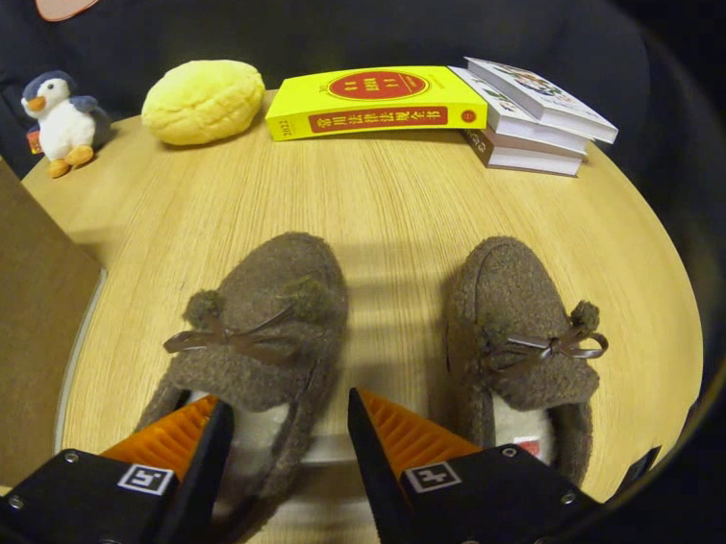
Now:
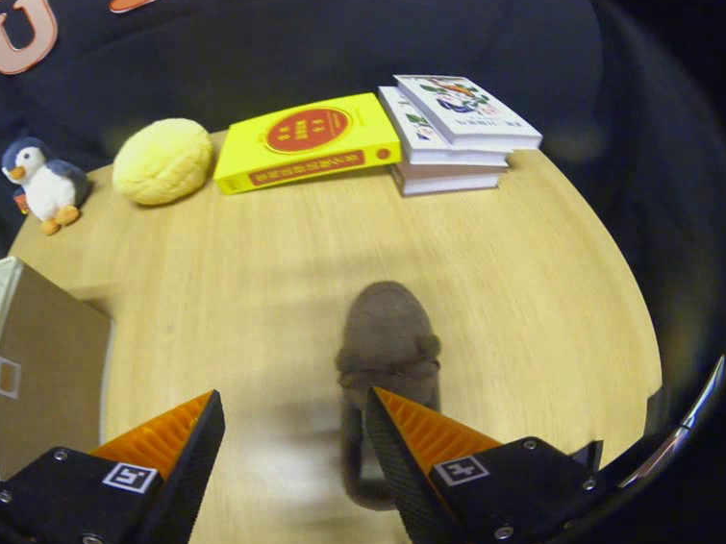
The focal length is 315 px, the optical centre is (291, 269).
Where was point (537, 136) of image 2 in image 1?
[613, 129]
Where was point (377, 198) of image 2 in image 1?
[457, 163]
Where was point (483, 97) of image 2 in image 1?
[555, 89]
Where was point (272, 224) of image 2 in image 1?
[334, 173]
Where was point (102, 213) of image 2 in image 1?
[121, 154]
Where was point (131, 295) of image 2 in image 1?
[135, 240]
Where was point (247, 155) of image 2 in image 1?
[308, 101]
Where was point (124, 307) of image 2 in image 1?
[123, 254]
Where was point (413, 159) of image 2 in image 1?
[499, 128]
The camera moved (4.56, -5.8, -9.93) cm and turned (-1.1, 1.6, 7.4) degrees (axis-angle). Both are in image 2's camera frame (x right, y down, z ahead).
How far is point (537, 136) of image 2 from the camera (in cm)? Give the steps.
In image 1: (613, 129)
Lens distortion: too large to triangulate
Depth ~ 30.6 cm
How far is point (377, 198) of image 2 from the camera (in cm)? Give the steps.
In image 1: (457, 163)
Lens distortion: too large to triangulate
Depth ~ 41.2 cm
